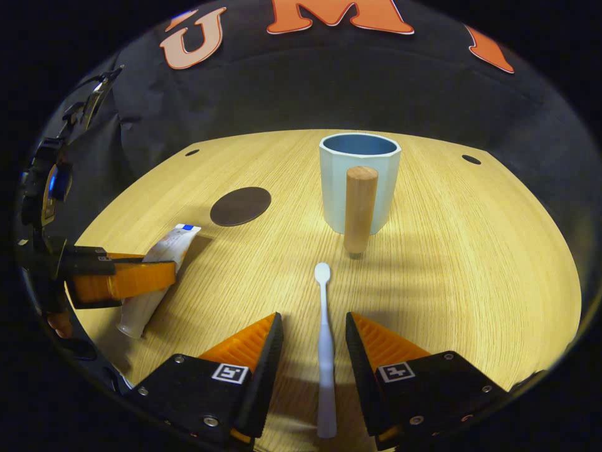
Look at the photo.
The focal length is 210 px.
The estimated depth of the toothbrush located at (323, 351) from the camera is 11.3 cm.
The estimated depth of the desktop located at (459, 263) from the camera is 14.9 cm.
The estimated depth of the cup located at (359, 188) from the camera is 11.5 cm.
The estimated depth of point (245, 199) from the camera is 27.6 cm.
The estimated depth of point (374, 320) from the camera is 13.0 cm.
